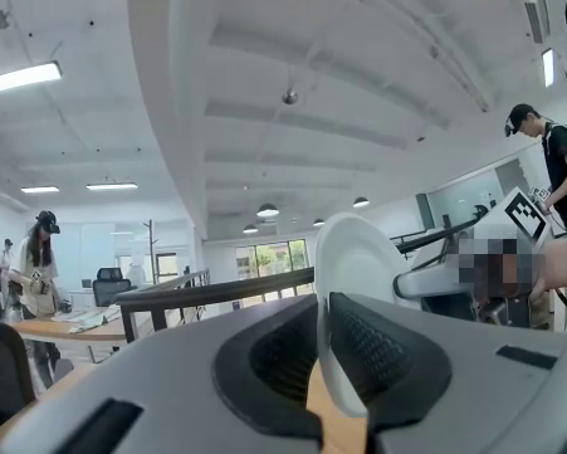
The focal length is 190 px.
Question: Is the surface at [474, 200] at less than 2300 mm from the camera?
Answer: nope

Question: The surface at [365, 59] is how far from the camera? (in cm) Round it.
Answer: Roughly 204 cm from the viewpoint.

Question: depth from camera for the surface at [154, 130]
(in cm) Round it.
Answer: Roughly 137 cm from the viewpoint.

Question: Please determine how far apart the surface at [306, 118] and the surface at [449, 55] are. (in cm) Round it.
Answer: About 293 cm.

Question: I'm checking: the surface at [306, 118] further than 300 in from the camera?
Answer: nope

